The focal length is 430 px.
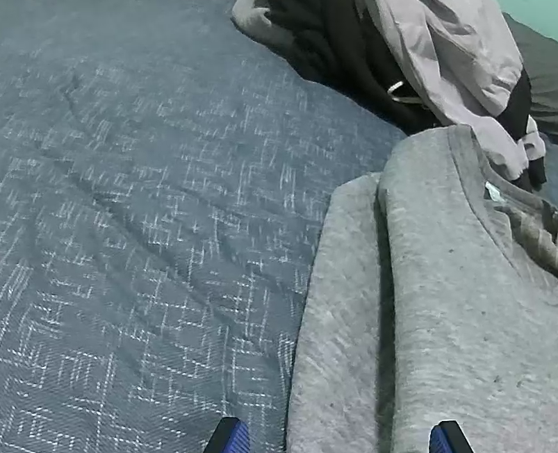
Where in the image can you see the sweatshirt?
(531,340)

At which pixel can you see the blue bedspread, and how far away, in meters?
(23, 256), 0.187 meters

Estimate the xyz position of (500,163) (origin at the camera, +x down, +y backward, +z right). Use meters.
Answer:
(-0.078, -0.419, 0.236)

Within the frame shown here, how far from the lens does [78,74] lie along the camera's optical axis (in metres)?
0.336

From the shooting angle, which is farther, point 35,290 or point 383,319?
point 383,319

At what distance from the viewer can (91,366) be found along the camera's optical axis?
0.520 ft

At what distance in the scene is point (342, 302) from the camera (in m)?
0.212

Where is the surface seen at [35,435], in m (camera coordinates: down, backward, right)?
(0.073, -0.130, -0.097)

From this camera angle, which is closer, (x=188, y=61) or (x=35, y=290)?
(x=35, y=290)

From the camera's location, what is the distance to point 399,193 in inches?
10.26

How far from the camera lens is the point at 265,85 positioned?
422mm

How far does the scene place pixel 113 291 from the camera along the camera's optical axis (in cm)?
19.0

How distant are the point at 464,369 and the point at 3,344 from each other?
7.81 inches

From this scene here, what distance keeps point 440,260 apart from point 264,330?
0.100 metres

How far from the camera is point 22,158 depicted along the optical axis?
0.238m

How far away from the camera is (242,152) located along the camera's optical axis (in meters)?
0.313

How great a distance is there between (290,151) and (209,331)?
0.184 meters

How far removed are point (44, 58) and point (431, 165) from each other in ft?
1.186

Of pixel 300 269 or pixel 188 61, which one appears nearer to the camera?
pixel 300 269
